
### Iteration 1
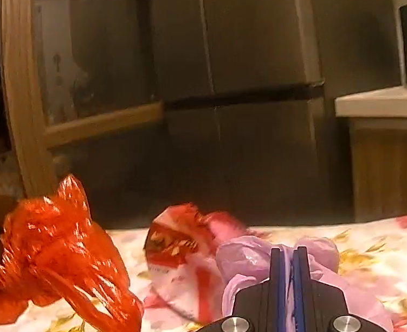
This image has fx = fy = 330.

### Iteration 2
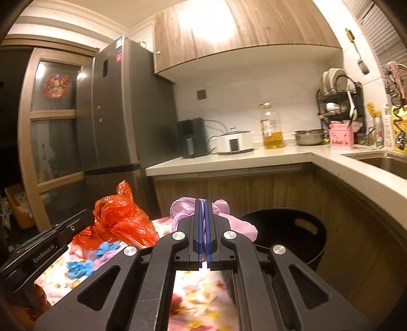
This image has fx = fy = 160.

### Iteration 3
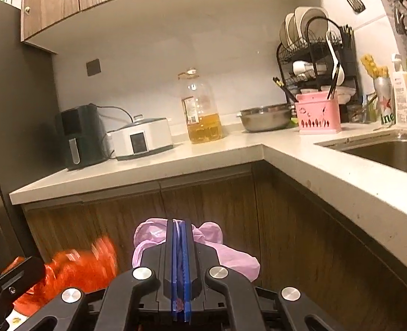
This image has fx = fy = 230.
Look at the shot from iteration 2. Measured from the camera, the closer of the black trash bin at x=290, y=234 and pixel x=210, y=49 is the black trash bin at x=290, y=234.

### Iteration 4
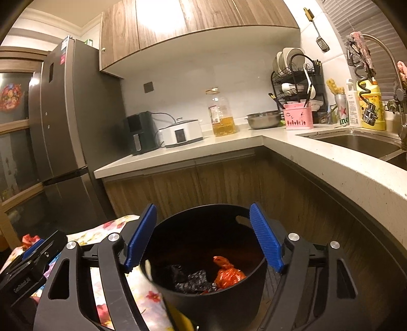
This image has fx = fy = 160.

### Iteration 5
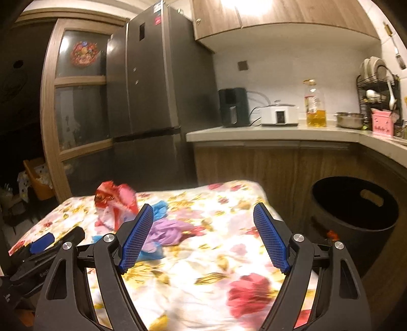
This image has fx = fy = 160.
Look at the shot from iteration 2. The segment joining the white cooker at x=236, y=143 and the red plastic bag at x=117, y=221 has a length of 94.6 cm.
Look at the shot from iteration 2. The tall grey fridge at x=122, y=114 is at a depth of 82.6 cm.
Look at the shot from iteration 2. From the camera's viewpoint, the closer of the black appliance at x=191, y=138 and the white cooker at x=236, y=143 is the white cooker.
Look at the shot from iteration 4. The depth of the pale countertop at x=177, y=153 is 73.9 cm.
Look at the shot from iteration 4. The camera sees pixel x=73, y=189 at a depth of 73.0 cm.
